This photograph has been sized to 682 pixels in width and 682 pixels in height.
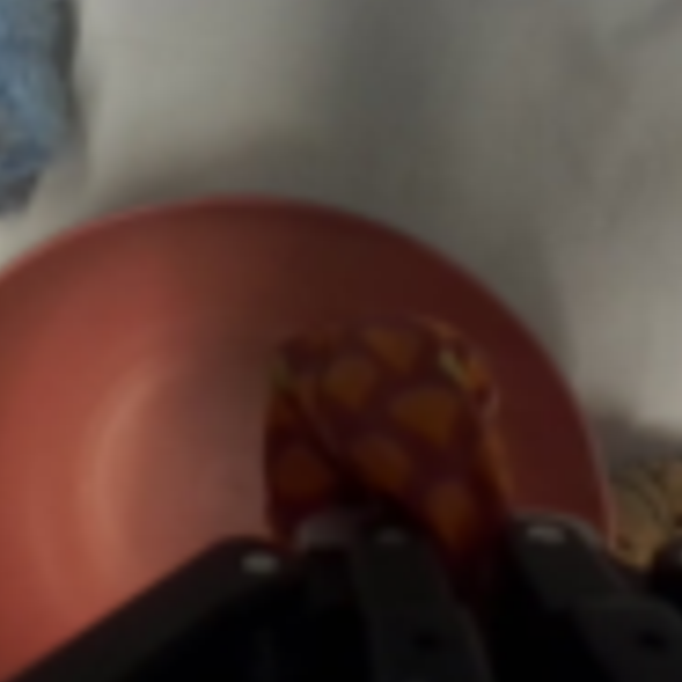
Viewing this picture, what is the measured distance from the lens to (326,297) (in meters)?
0.231

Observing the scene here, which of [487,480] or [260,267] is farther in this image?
[260,267]

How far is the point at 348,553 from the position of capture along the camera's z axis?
0.117 metres

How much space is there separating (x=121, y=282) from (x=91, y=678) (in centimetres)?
14.2

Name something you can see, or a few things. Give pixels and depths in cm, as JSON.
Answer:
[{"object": "ball", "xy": [407, 436], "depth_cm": 13.1}, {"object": "bowl", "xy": [69, 465], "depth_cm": 25.0}]

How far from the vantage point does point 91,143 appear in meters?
0.244

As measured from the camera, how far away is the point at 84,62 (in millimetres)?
240

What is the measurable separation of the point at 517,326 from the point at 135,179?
115 mm

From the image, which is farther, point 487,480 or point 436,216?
point 436,216

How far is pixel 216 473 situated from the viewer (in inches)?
10.16

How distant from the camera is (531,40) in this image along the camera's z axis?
252mm

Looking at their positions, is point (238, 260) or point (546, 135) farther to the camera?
point (546, 135)

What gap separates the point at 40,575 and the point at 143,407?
5.6cm

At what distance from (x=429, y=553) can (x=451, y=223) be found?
0.521ft

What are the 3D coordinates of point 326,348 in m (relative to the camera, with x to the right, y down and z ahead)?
(-0.003, 0.001, 0.142)

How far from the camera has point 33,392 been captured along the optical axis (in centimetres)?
23.0

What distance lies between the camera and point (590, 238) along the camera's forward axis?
26.2 centimetres

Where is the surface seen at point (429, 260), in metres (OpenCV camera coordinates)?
(0.019, -0.018, 0.199)
